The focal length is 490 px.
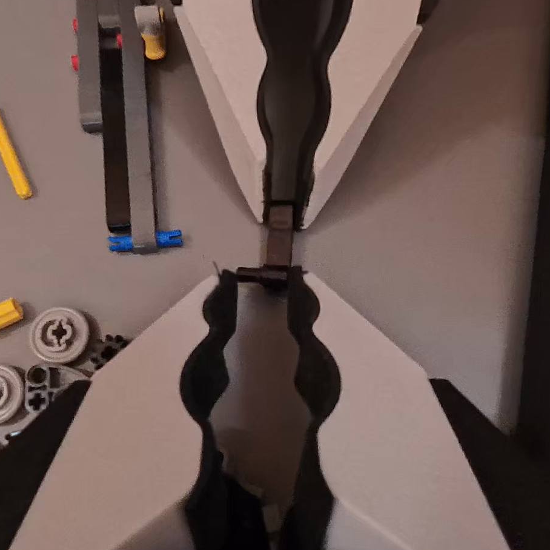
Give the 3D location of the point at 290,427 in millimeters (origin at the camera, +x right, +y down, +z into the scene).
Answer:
(5, 49, 147)

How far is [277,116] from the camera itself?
0.612 ft

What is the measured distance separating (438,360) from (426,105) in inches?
3.73

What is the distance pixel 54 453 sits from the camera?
7.6 cm

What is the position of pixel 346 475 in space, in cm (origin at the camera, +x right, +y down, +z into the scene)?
(1.1, 3.2, 7.3)

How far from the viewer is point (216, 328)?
0.374 feet

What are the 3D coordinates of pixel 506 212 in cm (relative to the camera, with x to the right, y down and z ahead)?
(8.0, -2.0, 17.5)

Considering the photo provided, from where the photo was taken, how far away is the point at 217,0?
0.134 metres

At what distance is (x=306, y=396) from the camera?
10.8 cm

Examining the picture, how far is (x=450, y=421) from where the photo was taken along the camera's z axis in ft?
0.276

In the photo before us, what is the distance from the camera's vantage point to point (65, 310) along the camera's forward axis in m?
0.154

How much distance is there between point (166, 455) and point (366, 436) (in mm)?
34

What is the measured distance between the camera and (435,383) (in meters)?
0.095

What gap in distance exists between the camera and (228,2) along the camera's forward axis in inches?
5.29
